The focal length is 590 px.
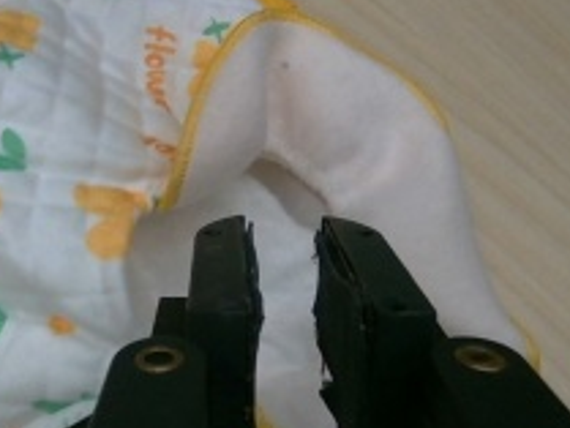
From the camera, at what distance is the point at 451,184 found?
15.3 cm

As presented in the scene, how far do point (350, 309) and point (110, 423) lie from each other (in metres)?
0.036

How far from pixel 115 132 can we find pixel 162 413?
0.094 metres

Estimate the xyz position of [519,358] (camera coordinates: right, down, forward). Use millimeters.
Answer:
(27, 17, 72)

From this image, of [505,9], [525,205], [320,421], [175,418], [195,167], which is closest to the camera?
[175,418]

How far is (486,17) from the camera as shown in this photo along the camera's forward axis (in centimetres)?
22.6

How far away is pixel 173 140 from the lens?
0.148 m

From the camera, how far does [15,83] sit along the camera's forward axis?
13.0 centimetres

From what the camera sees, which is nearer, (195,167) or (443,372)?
(443,372)

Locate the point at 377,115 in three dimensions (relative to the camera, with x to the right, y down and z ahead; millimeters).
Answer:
(24, -26, 160)

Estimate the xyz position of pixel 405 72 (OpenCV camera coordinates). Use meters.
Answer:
(0.040, -0.048, 0.209)

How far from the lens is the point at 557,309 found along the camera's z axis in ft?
0.603

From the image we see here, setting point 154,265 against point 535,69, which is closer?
point 154,265

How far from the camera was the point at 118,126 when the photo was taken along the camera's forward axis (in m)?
0.142

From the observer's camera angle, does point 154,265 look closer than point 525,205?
Yes

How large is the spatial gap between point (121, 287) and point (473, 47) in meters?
0.159

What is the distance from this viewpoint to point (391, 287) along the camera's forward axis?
0.263 feet

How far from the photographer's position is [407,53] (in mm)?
212

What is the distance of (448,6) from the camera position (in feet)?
0.736

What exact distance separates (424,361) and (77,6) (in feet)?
0.453

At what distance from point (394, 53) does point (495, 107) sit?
0.128 feet

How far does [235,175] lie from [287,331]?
0.049 metres

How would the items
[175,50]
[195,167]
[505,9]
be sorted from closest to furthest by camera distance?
[195,167], [175,50], [505,9]
